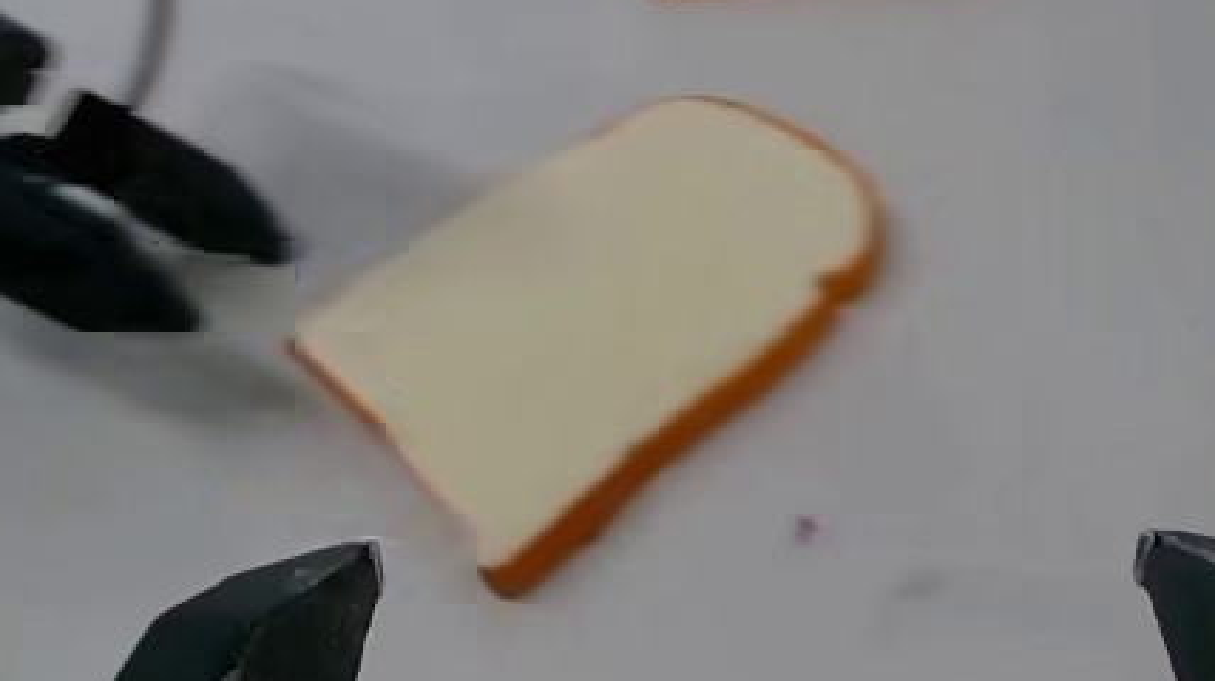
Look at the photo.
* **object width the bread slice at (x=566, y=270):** 0.132 m
